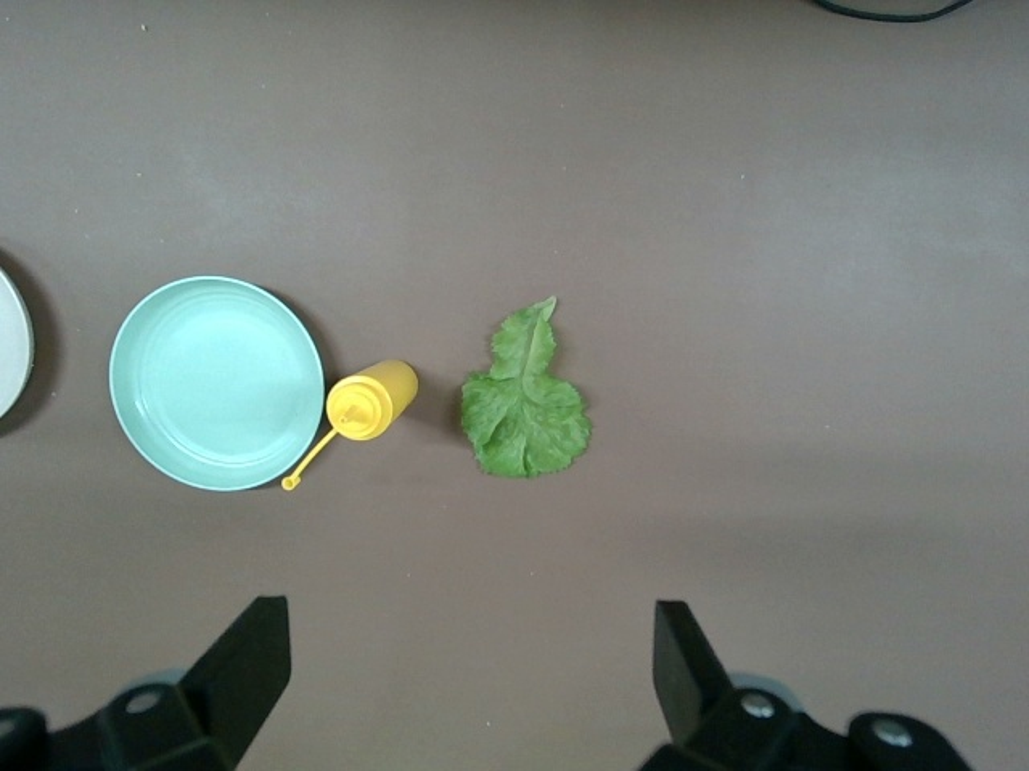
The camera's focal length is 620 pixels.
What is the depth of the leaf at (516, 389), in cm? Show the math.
True size ≈ 13.9 cm
Opposite edges: (500, 330), (540, 472)
Apparent size = √((540 − 500)² + (472 − 330)²) = 148 px
Depth = focal length × true size / apparent size = 620 × 13.9 / 148 = 58.2 cm
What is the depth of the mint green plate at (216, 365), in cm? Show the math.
True size ≈ 19.9 cm
Opposite edges: (110, 383), (323, 383)
Apparent size = 323 − 110 = 213 px
Depth = focal length × true size / apparent size = 620 × 19.9 / 213 = 57.9 cm
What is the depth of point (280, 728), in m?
0.65
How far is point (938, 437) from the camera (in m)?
0.58
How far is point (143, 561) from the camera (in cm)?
62.0
